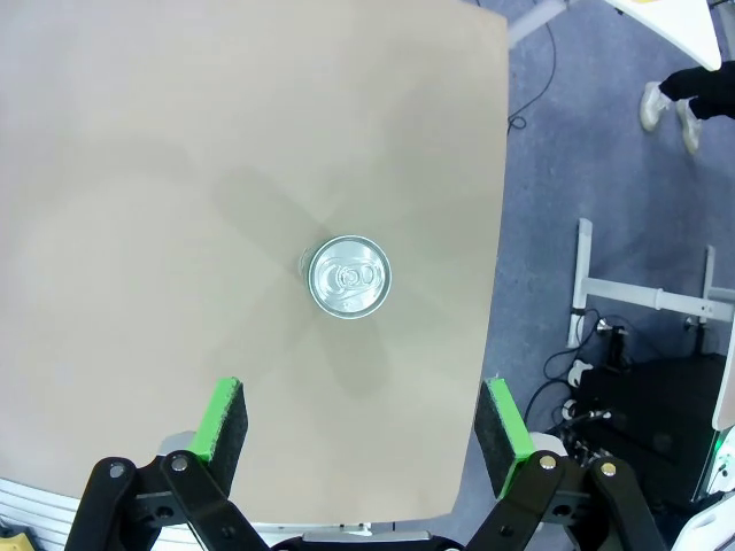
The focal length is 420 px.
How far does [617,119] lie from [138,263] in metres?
1.890

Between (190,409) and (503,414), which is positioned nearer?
(503,414)

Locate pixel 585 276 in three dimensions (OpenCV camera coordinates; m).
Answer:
(0.847, -0.029, 1.477)

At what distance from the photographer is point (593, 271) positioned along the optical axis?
1530mm

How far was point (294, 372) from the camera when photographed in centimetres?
39.0

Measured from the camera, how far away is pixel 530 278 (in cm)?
145.9

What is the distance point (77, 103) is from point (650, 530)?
49.2 cm

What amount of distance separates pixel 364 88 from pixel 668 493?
7.746 feet

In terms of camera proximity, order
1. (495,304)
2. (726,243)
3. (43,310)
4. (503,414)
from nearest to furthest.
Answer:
(503,414), (43,310), (495,304), (726,243)

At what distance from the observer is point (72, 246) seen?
0.328 meters

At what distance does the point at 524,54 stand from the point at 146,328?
1.618 meters

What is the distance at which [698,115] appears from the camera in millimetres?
1474

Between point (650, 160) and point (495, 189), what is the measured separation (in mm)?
1723

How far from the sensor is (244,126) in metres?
0.357

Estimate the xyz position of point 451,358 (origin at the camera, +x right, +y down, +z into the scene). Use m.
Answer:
(0.087, 0.080, 0.427)

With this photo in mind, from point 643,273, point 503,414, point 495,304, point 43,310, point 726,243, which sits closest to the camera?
point 503,414

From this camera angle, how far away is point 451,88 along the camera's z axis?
1.315 feet

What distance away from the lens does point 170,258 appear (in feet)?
1.160

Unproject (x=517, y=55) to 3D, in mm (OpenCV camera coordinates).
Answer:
(576, -886, 1372)

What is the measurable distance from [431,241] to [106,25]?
0.419m

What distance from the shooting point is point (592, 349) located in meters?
1.548

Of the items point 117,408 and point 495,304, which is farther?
point 495,304

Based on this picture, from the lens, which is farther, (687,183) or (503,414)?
(687,183)
